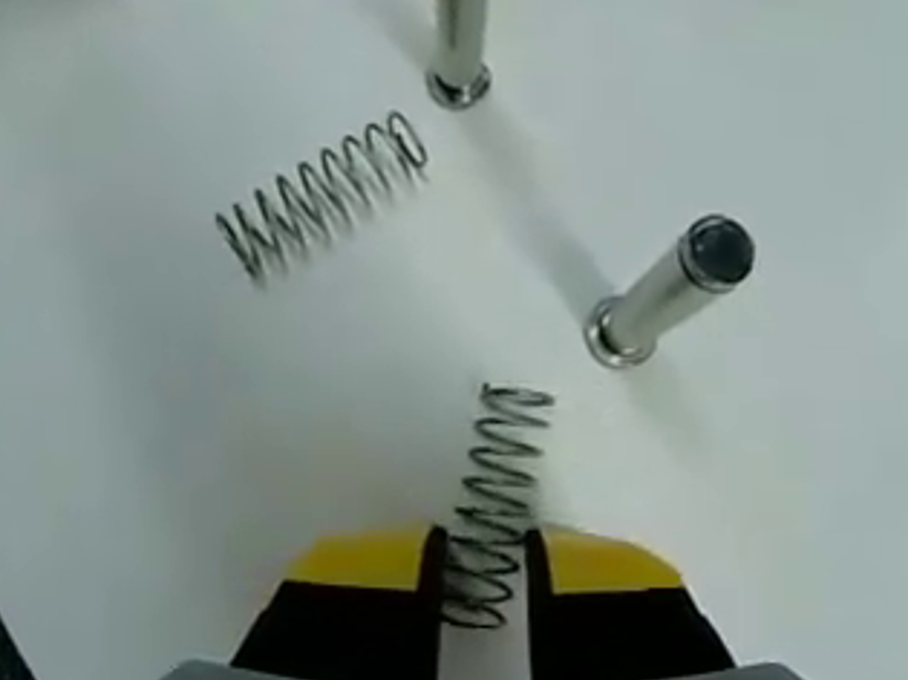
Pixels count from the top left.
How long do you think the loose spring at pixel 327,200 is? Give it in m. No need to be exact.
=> It's about 0.05 meters long.
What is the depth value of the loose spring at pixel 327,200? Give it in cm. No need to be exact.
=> Its depth is about 15 centimeters.
